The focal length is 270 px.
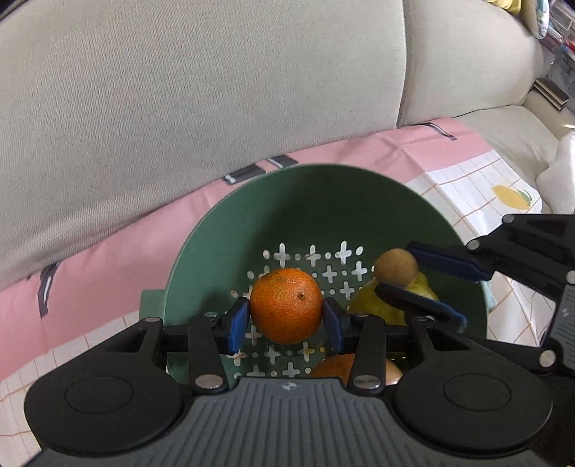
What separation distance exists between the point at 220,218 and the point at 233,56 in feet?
0.57

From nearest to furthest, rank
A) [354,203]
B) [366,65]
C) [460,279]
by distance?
1. [460,279]
2. [354,203]
3. [366,65]

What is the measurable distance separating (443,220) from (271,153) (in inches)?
8.38

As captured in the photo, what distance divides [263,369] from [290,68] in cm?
29.1

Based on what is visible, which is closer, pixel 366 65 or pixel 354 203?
pixel 354 203

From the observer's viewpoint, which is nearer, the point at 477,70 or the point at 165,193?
the point at 165,193

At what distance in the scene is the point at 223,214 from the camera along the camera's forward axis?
0.16 metres

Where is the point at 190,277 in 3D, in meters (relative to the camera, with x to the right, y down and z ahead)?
(-0.059, 0.022, 0.151)

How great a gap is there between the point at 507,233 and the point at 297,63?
25.8 cm

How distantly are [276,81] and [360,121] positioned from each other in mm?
144

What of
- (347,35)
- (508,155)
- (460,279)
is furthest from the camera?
(508,155)

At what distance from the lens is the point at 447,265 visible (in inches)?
5.30

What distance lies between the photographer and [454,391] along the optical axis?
0.155 feet

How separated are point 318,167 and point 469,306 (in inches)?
5.61

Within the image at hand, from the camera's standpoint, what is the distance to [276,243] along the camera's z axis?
0.726 ft

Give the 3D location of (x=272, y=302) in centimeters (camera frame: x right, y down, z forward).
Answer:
(-1.0, 3.4, 14.5)

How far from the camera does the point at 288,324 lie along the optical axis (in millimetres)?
142

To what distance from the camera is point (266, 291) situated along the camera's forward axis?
5.89 inches

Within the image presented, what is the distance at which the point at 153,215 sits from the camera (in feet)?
0.84

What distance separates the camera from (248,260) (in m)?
0.21

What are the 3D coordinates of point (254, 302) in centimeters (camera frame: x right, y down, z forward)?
(-2.0, 3.6, 15.0)

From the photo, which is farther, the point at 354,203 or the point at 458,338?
the point at 354,203

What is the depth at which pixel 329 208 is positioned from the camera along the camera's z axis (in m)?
0.20
